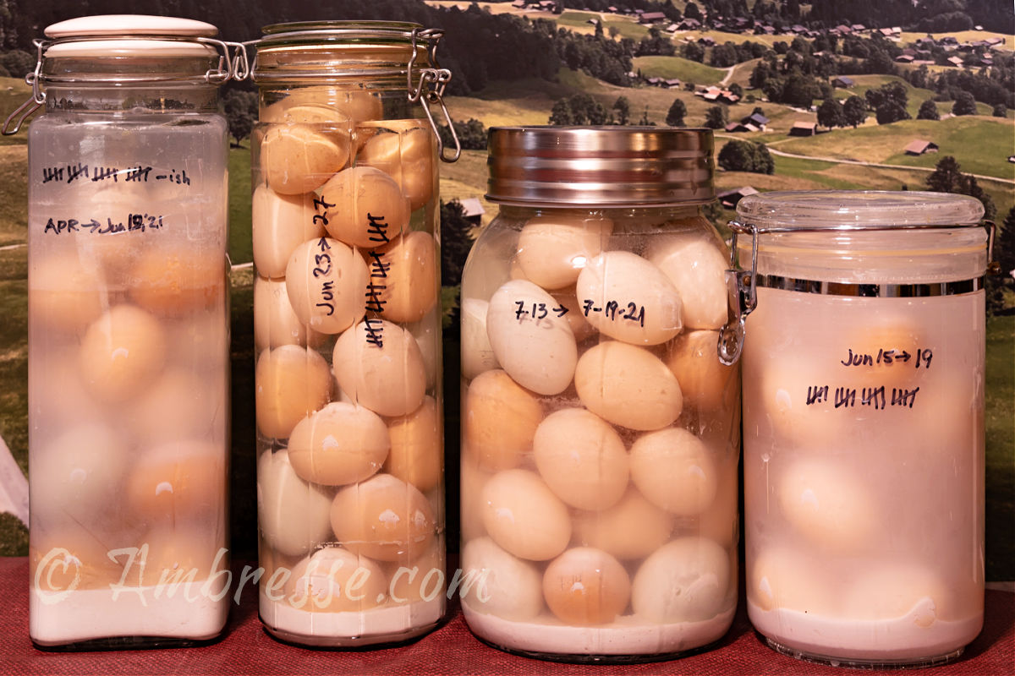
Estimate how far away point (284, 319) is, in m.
1.076
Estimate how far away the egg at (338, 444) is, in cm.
107.0
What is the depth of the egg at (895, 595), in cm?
104.8
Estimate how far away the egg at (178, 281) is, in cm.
106.9
